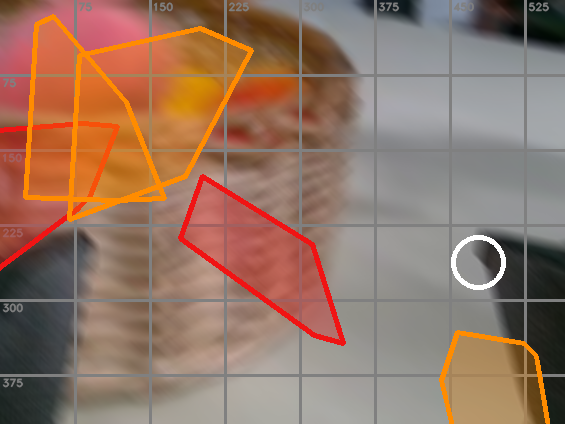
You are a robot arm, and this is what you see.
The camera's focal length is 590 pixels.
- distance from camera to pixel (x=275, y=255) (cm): 20.6
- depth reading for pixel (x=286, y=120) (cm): 18.3
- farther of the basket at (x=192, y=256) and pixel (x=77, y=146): basket at (x=192, y=256)
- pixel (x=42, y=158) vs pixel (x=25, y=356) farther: pixel (x=42, y=158)
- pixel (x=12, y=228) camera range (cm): 15.7
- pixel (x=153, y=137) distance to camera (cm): 16.3
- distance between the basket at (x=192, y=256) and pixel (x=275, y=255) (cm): 3.5
